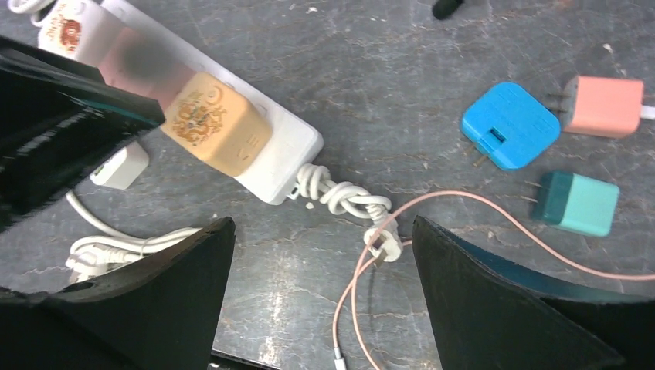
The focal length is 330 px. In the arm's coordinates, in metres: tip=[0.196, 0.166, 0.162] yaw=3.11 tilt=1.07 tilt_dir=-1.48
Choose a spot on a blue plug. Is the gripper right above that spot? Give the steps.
Blue plug: at (510, 126)
Where the gripper would land: (363, 234)
Gap right in the image ≈ 0.123 m
Gap up in the image ≈ 0.085 m
Image right, in the arm's axes = (cos(yaw), sin(yaw)) = (cos(3.11), sin(3.11)) = (-1.000, 0.032)
Image up, in the arm's axes = (-sin(yaw), cos(yaw)) = (-0.032, -1.000)
Move = gap right × image right + gap up × image up = 0.123 × (-1.000, 0.032) + 0.085 × (-0.032, -1.000) = (-0.126, -0.081) m
Target = tip + move = (0.196, 0.166) + (-0.126, -0.081) = (0.070, 0.085) m
Length of the move = √((-0.126)² + (-0.081)²) = 0.150 m
Lined up (within 0.02 m)? 0.150 ≥ 0.02, so no
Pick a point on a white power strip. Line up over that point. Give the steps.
White power strip: at (294, 146)
Where the gripper would land: (363, 234)
Gap right in the image ≈ -0.055 m
Gap up in the image ≈ 0.076 m
Image right, in the arm's axes = (cos(yaw), sin(yaw)) = (cos(3.11), sin(3.11)) = (-1.000, 0.032)
Image up, in the arm's axes = (-sin(yaw), cos(yaw)) = (-0.032, -1.000)
Move = gap right × image right + gap up × image up = -0.055 × (-1.000, 0.032) + 0.076 × (-0.032, -1.000) = (0.053, -0.078) m
Target = tip + move = (0.196, 0.166) + (0.053, -0.078) = (0.249, 0.088) m
Length of the move = √(0.053² + (-0.078)²) = 0.094 m
Lined up to begin with (within 0.02 m)? 0.094 ≥ 0.02, so no
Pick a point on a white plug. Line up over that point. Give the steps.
White plug: at (119, 171)
Where the gripper would land: (363, 234)
Gap right in the image ≈ -0.244 m
Gap up in the image ≈ 0.064 m
Image right, in the arm's axes = (cos(yaw), sin(yaw)) = (cos(3.11), sin(3.11)) = (-1.000, 0.032)
Image up, in the arm's axes = (-sin(yaw), cos(yaw)) = (-0.032, -1.000)
Move = gap right × image right + gap up × image up = -0.244 × (-1.000, 0.032) + 0.064 × (-0.032, -1.000) = (0.242, -0.072) m
Target = tip + move = (0.196, 0.166) + (0.242, -0.072) = (0.438, 0.094) m
Length of the move = √(0.242² + (-0.072)²) = 0.252 m
Lined up to begin with (within 0.02 m)? 0.252 ≥ 0.02, so no
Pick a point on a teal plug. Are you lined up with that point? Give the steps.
Teal plug: at (576, 198)
Where the gripper would land: (363, 234)
Gap right in the image ≈ 0.160 m
Gap up in the image ≈ 0.024 m
Image right, in the arm's axes = (cos(yaw), sin(yaw)) = (cos(3.11), sin(3.11)) = (-1.000, 0.032)
Image up, in the arm's axes = (-sin(yaw), cos(yaw)) = (-0.032, -1.000)
Move = gap right × image right + gap up × image up = 0.160 × (-1.000, 0.032) + 0.024 × (-0.032, -1.000) = (-0.161, -0.019) m
Target = tip + move = (0.196, 0.166) + (-0.161, -0.019) = (0.035, 0.147) m
Length of the move = √((-0.161)² + (-0.019)²) = 0.162 m
Lined up (within 0.02 m)? 0.162 ≥ 0.02, so no
